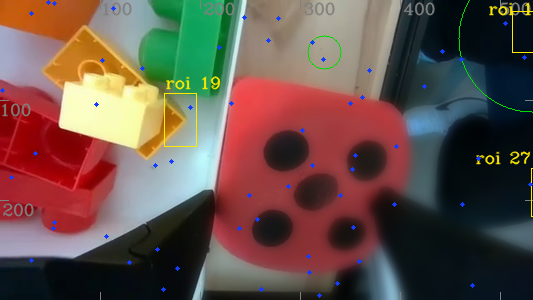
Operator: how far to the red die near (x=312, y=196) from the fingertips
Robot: 0.8 centimetres
